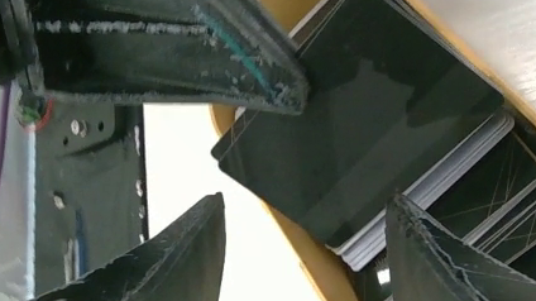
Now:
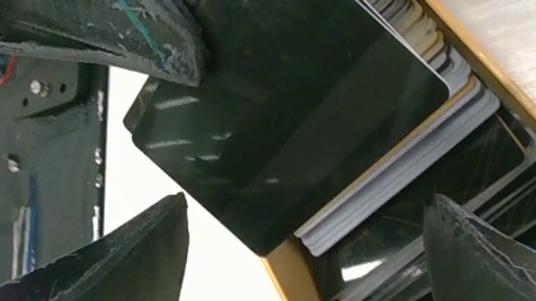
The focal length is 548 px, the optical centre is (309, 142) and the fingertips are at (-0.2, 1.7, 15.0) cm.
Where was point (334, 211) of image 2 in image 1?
[369, 229]
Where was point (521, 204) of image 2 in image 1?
out of view
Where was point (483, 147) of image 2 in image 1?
[503, 162]
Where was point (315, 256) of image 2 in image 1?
[355, 271]
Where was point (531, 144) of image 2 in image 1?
out of view
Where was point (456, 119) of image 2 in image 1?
[481, 137]
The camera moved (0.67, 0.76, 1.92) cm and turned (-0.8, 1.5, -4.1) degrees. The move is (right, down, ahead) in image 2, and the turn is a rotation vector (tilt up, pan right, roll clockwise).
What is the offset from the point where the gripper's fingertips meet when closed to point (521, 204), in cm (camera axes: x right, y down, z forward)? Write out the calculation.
Same point in image 1: out of view, so can't triangulate
Depth ≈ 16.9 cm
Right of the camera = (x - centre x) · depth / focal length = (521 - 309) · 16.9 / 548 = 6.5 cm
Down from the camera = (y - centre y) · depth / focal length = (204 - 142) · 16.9 / 548 = 1.9 cm
From the fingertips = (right, down, depth) - fingertips = (6.5, 1.9, 16.9) - (-0.2, 1.7, 15.0) = (6.7, 0.2, 1.9) cm
Between the fingers? no
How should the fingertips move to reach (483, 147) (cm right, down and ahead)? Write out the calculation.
Same point in image 1: (503, 162)
Lens distortion: small
Corrected for the turn = (503, 162) rotated by (0.8, -1.5, 4.1) degrees = (485, 167)
Shift in y = 167 - 147 = 20 px
Pixels from centre = 167 - 142 = 25 px
Depth = (focal length · move down - pixels from centre · move ahead) / shift = (548 · 0.76 - 25 · 1.92) / 20 = (416.48 - 48) / 20 = 368.48 / 20 = 18.4 cm
Right of the camera = (x - centre x) · depth / focal length = (483 - 309) · 18.4 / 548 = 5.8 cm
Down from the camera = (y - centre y) · depth / focal length = (147 - 142) · 18.4 / 548 = 0.2 cm
From the fingertips = (right, down, depth) - fingertips = (5.8, 0.2, 18.4) - (-0.2, 1.7, 15.0) = (6.0, -1.5, 3.4) cm
Between the fingers? no
